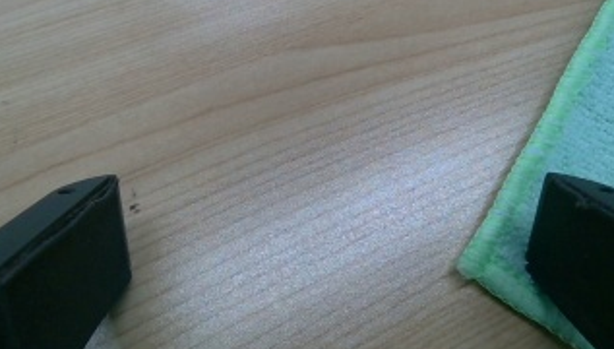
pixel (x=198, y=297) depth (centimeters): 9
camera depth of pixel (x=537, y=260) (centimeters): 9
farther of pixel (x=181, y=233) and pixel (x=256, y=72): pixel (x=256, y=72)
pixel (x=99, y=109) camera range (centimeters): 11
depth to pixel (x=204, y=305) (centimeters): 9
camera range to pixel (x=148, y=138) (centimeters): 11
